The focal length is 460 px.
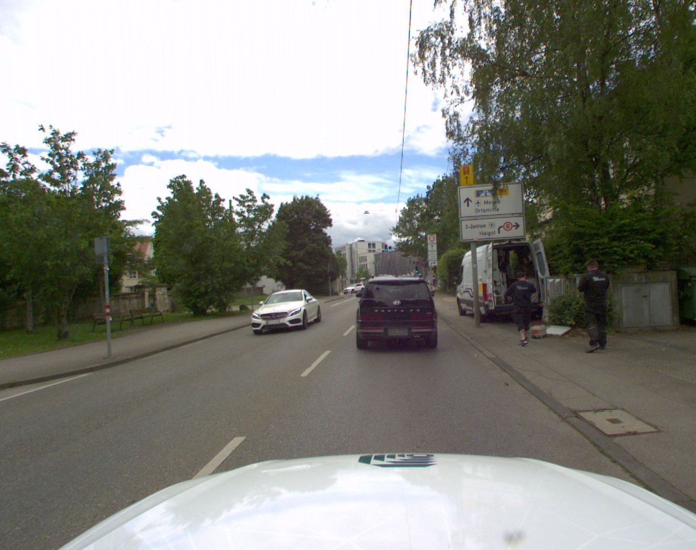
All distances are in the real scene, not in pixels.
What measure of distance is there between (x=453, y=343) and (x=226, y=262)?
1673 cm

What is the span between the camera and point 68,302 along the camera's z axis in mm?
15733

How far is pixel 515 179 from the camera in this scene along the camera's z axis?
1612cm

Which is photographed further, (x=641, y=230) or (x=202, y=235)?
(x=202, y=235)

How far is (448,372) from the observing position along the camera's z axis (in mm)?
7712

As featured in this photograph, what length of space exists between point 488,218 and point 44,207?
555 inches

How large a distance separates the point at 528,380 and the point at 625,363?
183 cm

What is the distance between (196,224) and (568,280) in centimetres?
1796

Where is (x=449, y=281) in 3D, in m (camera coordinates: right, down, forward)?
(8.67, 0.51, 38.02)

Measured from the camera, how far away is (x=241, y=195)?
27692 millimetres

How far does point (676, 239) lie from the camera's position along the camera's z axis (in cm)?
1068

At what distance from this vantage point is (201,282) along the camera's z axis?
24935 millimetres

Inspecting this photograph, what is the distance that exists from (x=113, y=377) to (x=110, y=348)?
4896mm

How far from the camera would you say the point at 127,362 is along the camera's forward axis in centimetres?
1175

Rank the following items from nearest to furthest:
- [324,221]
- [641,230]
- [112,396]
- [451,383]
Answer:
[451,383] → [112,396] → [641,230] → [324,221]

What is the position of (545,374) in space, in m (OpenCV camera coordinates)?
(3.11, 1.52, 6.94)

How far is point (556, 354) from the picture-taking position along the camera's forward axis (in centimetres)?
839

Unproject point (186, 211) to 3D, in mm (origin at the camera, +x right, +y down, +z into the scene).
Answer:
(-7794, -3102, 23707)

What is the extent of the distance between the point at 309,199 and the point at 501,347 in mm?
45623

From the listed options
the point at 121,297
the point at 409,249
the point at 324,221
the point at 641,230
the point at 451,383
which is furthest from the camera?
the point at 409,249

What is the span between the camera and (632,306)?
10545 millimetres

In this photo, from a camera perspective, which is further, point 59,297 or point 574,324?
point 59,297

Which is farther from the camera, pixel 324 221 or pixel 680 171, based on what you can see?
pixel 324 221
